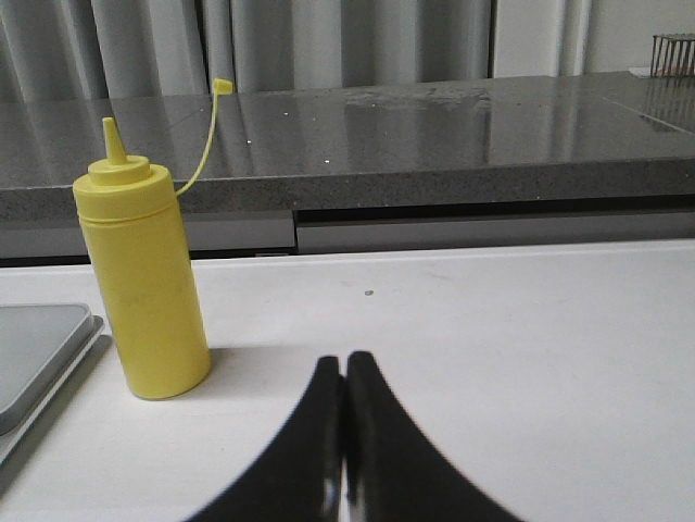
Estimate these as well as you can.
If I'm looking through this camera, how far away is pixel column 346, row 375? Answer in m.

Maybe 0.104 metres.

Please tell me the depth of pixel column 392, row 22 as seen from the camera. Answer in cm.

Roughly 112.0 centimetres from the viewpoint.

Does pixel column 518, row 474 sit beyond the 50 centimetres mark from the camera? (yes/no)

No.

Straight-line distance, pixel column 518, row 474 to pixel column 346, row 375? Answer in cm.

They're about 26.2 centimetres apart.

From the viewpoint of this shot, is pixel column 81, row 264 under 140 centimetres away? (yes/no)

Yes.

